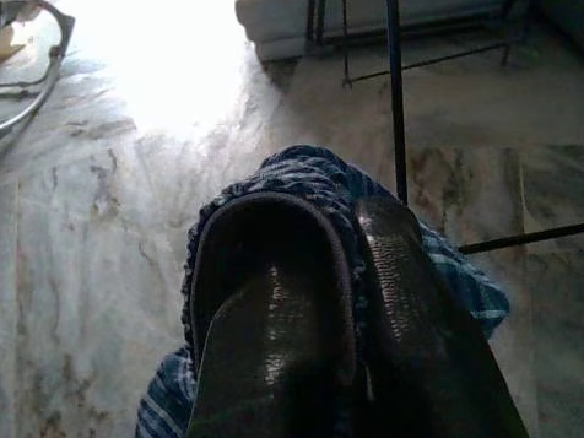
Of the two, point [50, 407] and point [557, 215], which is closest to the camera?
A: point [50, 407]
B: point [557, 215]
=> A
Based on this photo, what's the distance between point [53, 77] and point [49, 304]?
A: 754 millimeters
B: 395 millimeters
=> A
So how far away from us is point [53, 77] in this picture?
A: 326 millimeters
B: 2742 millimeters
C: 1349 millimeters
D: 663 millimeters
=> C
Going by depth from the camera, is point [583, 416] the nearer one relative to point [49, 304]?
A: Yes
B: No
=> A
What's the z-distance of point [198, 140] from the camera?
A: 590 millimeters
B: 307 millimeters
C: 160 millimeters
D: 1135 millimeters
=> D
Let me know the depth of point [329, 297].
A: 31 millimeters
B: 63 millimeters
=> B
